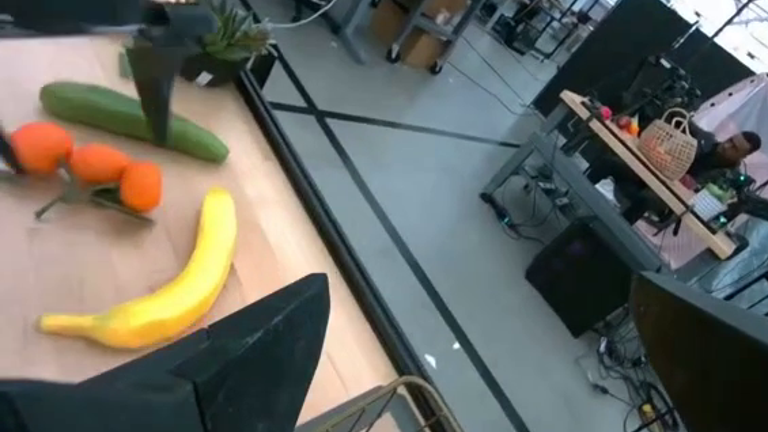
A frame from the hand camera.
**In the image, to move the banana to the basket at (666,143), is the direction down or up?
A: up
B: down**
A

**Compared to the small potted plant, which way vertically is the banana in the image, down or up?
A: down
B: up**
A

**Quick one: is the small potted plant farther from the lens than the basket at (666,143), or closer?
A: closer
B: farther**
A

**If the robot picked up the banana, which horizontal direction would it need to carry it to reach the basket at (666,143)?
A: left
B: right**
B

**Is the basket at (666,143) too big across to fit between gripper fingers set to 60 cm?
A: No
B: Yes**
A

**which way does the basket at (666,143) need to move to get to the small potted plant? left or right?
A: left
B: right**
A

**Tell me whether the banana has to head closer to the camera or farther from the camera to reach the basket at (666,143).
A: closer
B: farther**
B

